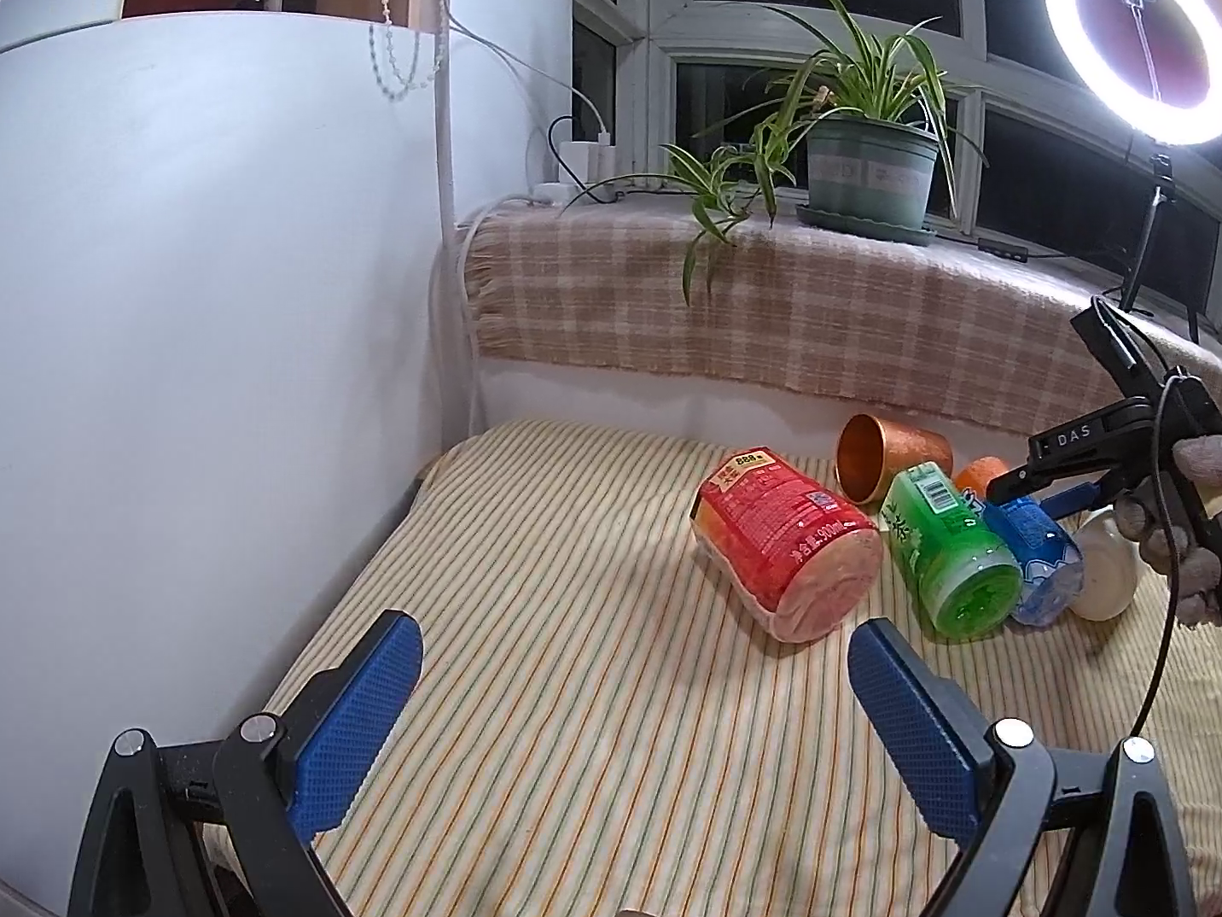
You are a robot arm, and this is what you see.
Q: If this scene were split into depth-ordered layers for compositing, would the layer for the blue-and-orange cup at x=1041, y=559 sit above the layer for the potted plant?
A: Yes
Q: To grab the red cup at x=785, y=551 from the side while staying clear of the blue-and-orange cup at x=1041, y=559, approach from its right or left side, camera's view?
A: Left
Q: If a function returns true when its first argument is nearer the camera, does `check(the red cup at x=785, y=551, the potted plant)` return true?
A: Yes
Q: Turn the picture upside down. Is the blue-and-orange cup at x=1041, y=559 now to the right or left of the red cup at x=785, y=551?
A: Left
